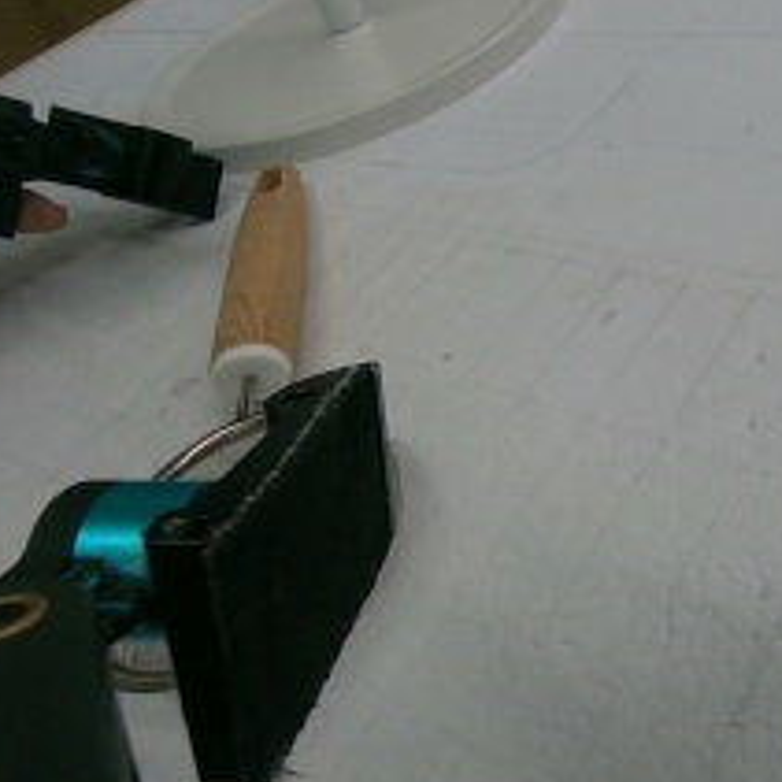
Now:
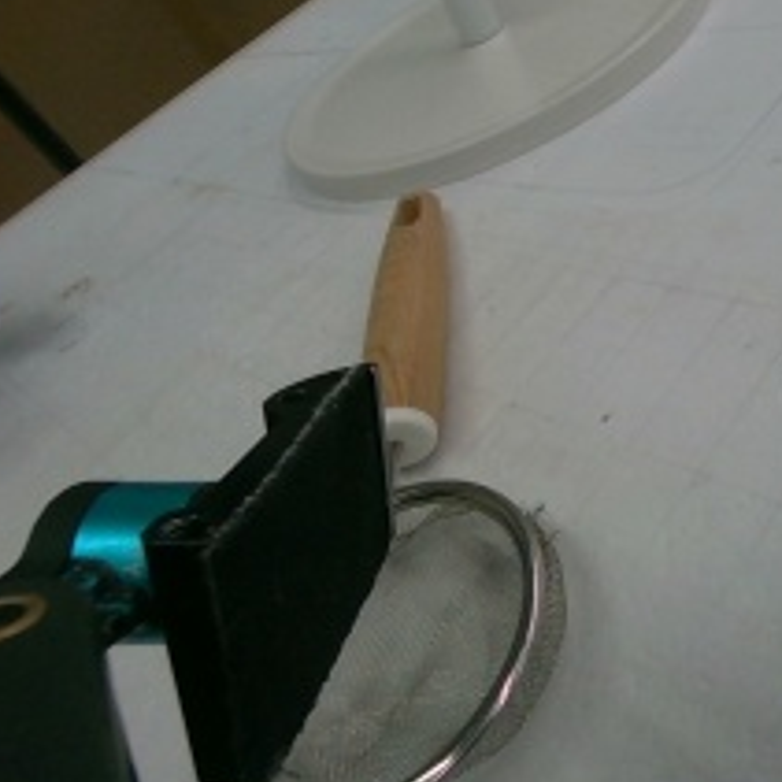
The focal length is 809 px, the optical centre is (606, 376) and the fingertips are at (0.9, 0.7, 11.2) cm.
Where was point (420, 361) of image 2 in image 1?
[277, 307]
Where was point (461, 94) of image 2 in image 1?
[324, 77]
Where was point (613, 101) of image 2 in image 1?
[468, 92]
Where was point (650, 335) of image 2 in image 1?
[489, 289]
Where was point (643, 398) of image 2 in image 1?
[479, 340]
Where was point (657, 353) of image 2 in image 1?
[494, 304]
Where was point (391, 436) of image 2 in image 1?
[250, 372]
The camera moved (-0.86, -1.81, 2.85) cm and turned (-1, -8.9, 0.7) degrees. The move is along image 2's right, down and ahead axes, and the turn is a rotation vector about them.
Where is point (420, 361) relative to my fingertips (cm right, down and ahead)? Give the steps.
Match in image 1: (277, 307)
Lens distortion: small
Without the rotation = (277, 307) rotated by (1, 8.9, -0.7) degrees = (415, 300)
Disparity in y = 300 - 361 = -61 px
Pixels from centre = 300 - 376 = -76 px
Depth = (focal length · move down - pixels from centre · move ahead) / disparity = (809 · (-1.81) - (-76) · 2.85) / (-61) = (-1464.29 - (-216.6)) / (-61) = -1247.69 / (-61) = 20.5 cm
Right of the camera = (x - centre x) · depth / focal length = (420 - 606) · 20.5 / 809 = -4.7 cm
Down from the camera = (y - centre y) · depth / focal length = (361 - 376) · 20.5 / 809 = -0.4 cm
Offset = (right, down, depth) - fingertips = (-4.7, -0.4, 20.5) - (0.9, 0.7, 11.2) = (-5.6, -1.1, 9.3) cm
If I closed now, would that point be between the fingertips? no
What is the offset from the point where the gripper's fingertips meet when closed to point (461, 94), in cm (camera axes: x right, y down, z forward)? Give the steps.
Match in image 1: (324, 77)
Lens distortion: small
Without the rotation = (324, 77) rotated by (1, 8.9, -0.7) degrees = (454, 76)
Disparity in y = 76 - 94 = -18 px
Pixels from centre = 76 - 376 = -300 px
Depth = (focal length · move down - pixels from centre · move ahead) / disparity = (809 · (-1.81) - (-300) · 2.85) / (-18) = (-1464.29 - (-855)) / (-18) = -609.29 / (-18) = 33.8 cm
Right of the camera = (x - centre x) · depth / focal length = (461 - 606) · 33.8 / 809 = -6.1 cm
Down from the camera = (y - centre y) · depth / focal length = (94 - 376) · 33.8 / 809 = -11.8 cm
Offset = (right, down, depth) - fingertips = (-6.1, -11.8, 33.8) - (0.9, 0.7, 11.2) = (-7.0, -12.5, 22.6) cm
If I closed now, would that point be between the fingertips? no
